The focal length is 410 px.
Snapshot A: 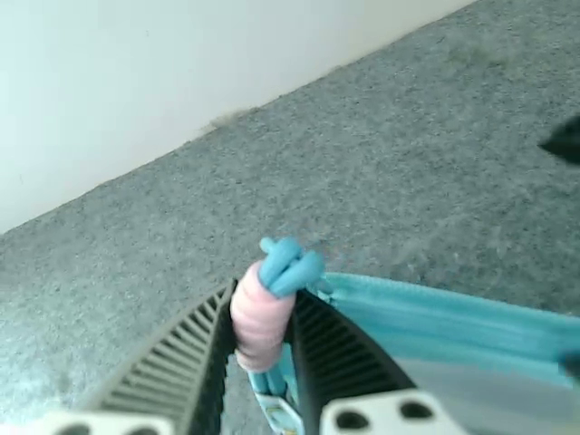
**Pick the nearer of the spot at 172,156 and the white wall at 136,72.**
the white wall at 136,72

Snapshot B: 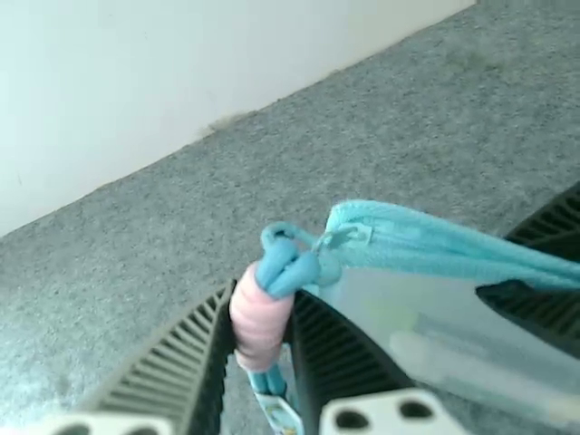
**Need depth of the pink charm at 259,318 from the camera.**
107 mm

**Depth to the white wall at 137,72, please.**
402 mm

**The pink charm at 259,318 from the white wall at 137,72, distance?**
368 mm

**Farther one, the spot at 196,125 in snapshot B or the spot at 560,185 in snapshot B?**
the spot at 196,125 in snapshot B

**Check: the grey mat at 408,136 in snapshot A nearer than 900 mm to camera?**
yes

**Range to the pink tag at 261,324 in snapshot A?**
97 mm

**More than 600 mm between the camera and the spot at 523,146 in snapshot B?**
no

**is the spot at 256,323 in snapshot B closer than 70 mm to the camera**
no

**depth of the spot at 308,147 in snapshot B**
411 mm

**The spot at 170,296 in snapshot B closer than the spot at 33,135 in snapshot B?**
yes

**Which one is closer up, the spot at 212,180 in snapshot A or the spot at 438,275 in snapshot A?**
the spot at 438,275 in snapshot A

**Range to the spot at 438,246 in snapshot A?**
303 mm

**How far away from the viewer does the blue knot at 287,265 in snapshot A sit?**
95 mm

